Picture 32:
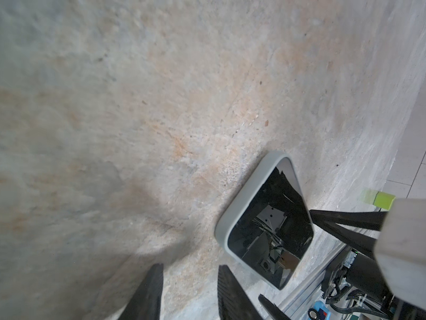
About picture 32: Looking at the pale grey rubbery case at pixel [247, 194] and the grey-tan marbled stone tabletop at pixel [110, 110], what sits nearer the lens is the grey-tan marbled stone tabletop.
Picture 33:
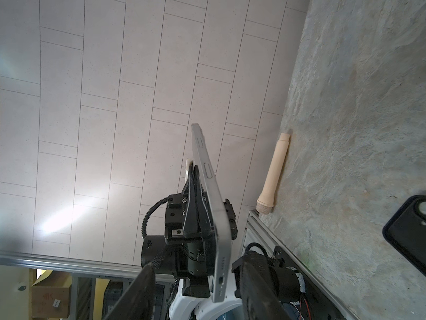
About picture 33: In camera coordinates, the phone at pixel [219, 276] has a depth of 105 mm.
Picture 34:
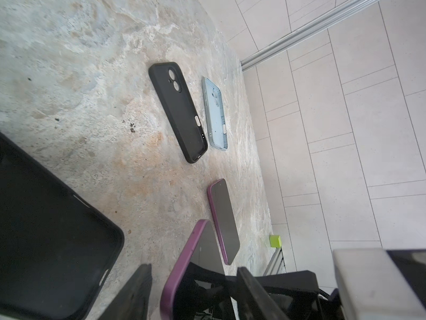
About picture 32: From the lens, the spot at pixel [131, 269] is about 79 mm away.
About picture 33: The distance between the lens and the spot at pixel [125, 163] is 606 mm.
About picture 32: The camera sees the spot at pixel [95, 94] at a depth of 57 mm.
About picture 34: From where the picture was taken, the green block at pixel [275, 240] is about 621 mm away.
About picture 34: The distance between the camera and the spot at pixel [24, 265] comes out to 101 mm.
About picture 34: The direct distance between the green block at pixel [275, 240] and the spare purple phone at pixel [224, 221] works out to 368 mm.
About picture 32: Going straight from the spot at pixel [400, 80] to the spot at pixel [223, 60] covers 392 mm.
